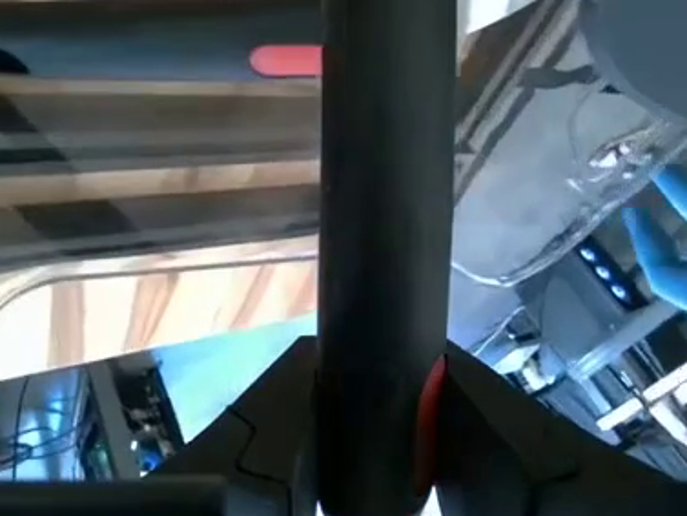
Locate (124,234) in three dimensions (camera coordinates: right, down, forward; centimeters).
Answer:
(-9.8, -1.1, 26.1)

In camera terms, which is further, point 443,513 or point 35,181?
point 35,181

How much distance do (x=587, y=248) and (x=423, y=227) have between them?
327.3cm

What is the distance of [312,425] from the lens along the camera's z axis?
3.09 inches

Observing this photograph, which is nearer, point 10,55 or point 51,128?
point 10,55

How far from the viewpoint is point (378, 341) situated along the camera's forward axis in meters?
0.084

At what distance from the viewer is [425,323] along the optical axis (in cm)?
8.5

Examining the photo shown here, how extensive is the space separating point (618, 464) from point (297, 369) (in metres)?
0.044

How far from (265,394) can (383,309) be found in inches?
0.79

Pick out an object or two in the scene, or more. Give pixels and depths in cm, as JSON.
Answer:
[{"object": "black-handled spatula", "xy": [381, 205], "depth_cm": 8.1}]

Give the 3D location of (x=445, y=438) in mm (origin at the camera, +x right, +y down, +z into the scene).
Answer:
(14, 26, 84)

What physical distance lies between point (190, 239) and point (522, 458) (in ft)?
0.806

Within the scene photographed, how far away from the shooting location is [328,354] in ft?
0.281

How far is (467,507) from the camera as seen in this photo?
77mm

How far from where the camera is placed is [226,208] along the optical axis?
11.17 inches

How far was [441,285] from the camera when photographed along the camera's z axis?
8.6 centimetres

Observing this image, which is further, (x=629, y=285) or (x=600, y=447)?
(x=629, y=285)

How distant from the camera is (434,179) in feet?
0.272
